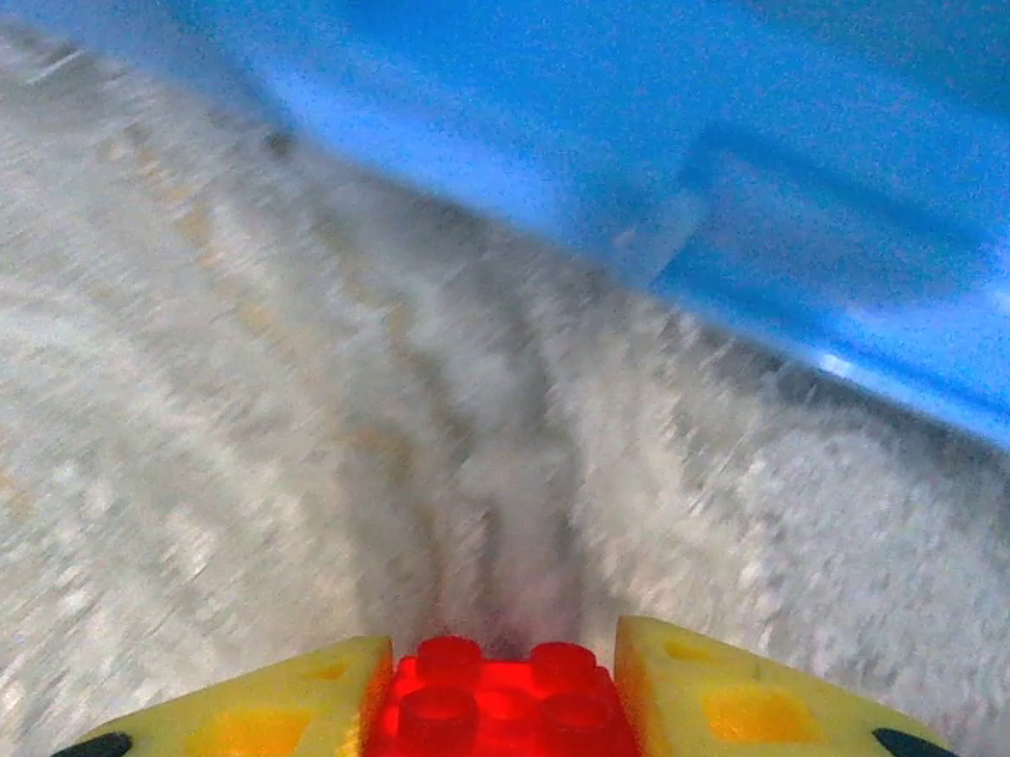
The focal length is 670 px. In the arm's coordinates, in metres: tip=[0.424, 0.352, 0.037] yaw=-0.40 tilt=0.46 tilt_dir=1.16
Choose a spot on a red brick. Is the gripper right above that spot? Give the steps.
Red brick: pixel (504, 744)
Going straight down, the gripper lands at: (499, 661)
Error right in the image ≈ 0.000 m
Error up in the image ≈ -0.001 m
Image right, in the arm's axes = (cos(yaw), sin(yaw)) = (cos(-0.40), sin(-0.40)) = (0.921, -0.389)
Image up, in the arm's axes = (-sin(yaw), cos(yaw)) = (0.389, 0.921)
Move = error right × image right + error up × image up = 0.000 × (0.921, -0.389) + (-0.001) × (0.389, 0.921) = (0.000, -0.001) m
New position = tip + move = (0.424, 0.352) + (0.000, -0.001) = (0.424, 0.351) m
Distance to move = √(0.000² + (-0.001)²) = 0.001 m
Lined up (within 0.02 m)? 0.001 < 0.02, so yes
